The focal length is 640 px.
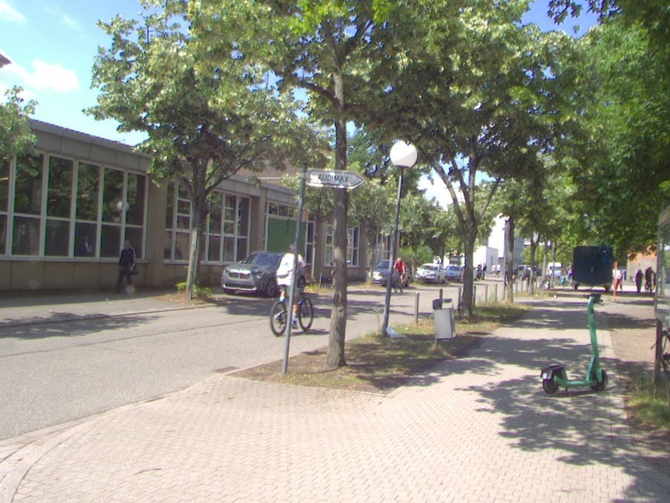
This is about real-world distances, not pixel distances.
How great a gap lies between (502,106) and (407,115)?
223 inches

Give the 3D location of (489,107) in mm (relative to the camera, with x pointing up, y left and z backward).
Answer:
(3125, -3491, -14587)

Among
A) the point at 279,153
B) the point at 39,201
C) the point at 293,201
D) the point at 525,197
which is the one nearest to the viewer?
the point at 279,153

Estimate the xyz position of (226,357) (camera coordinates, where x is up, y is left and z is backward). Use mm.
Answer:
(-1644, 1754, -10358)

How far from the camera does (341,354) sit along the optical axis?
8.80 meters

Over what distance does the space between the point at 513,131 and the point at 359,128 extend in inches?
345

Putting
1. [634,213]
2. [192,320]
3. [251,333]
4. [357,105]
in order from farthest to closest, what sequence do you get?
[634,213] > [192,320] > [251,333] > [357,105]

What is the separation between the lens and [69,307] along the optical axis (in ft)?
53.0

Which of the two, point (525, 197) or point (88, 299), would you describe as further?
point (525, 197)

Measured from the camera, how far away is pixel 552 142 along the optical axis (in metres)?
17.2

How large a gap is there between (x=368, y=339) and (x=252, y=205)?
1911 centimetres

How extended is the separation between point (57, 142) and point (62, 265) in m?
3.64

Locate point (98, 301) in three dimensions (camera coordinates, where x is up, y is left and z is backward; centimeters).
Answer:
(-135, 667, -1804)

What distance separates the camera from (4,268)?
17.9m

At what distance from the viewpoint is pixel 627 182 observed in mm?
24833

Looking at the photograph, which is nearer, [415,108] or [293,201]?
[415,108]

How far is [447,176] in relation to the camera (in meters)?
17.9

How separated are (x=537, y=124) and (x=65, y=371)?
1173 centimetres

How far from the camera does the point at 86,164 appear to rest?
2211 cm

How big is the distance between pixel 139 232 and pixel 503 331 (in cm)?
1426

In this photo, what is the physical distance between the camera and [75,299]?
59.1 ft

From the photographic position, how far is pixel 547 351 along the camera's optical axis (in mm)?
11822

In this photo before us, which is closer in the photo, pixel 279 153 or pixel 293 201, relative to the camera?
pixel 279 153
